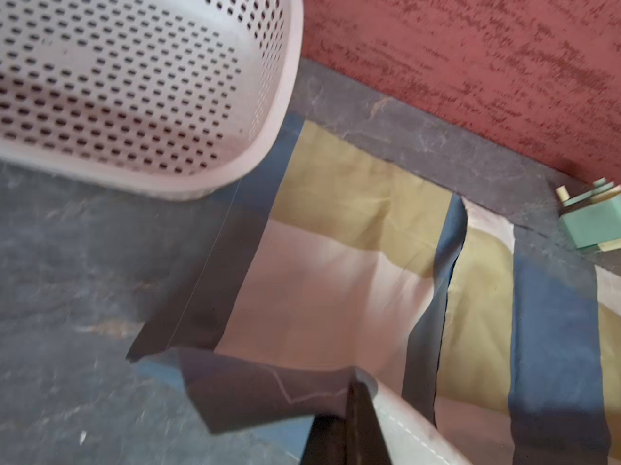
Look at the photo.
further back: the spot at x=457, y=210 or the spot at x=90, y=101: spot at x=457, y=210
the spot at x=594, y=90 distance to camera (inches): 13
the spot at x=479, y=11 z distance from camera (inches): 11
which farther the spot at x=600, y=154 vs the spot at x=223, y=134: spot at x=600, y=154
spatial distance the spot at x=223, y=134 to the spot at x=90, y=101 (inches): 4
